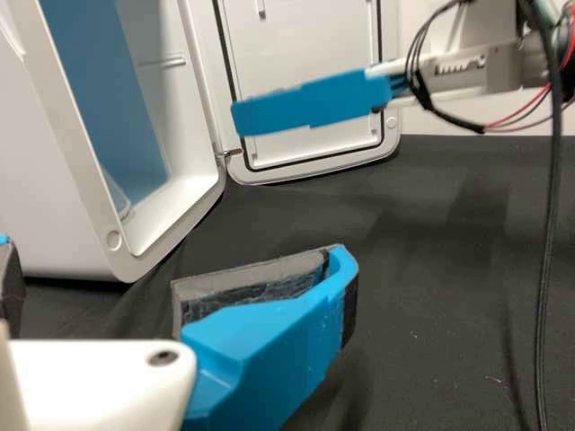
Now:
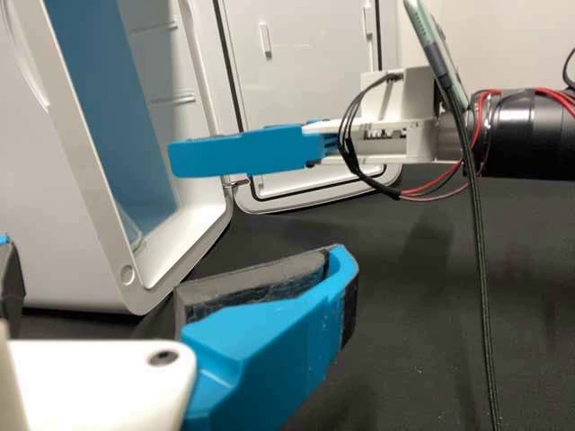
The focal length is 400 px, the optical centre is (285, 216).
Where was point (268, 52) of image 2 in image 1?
[261, 12]
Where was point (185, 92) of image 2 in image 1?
[174, 54]
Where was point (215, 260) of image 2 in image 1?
[207, 233]
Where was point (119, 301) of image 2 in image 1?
[106, 268]
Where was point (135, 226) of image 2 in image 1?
[123, 195]
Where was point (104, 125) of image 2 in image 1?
[89, 87]
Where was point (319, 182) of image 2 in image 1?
[315, 152]
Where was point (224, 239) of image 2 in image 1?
[216, 210]
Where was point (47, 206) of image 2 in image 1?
[26, 167]
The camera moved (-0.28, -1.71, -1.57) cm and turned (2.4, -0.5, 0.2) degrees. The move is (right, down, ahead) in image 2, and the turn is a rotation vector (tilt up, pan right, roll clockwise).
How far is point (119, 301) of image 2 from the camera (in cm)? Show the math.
Match in image 1: (106, 268)
Lens distortion: small
Without the rotation = (106, 268) rotated by (-2.4, 0.5, -0.2) degrees = (109, 286)
Disparity in y = 286 - 301 = -15 px
Pixels from centre = 286 - 216 = 70 px
Depth = (focal length * move down - pixels from centre * move ahead) / disparity = (400 * (-1.71) - 70 * (-1.57)) / (-15) = (-684 - (-109.9)) / (-15) = -574.1 / (-15) = 38.3 cm
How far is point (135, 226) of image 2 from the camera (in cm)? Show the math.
Match in image 1: (123, 195)
Lens distortion: small
Without the rotation = (123, 195) rotated by (-2.4, 0.5, -0.2) degrees = (127, 212)
Disparity in y = 212 - 226 = -14 px
Pixels from centre = 212 - 216 = -4 px
Depth = (focal length * move down - pixels from centre * move ahead) / disparity = (400 * (-1.71) - (-4) * (-1.57)) / (-14) = (-684 - 6.28) / (-14) = -690.28 / (-14) = 49.3 cm
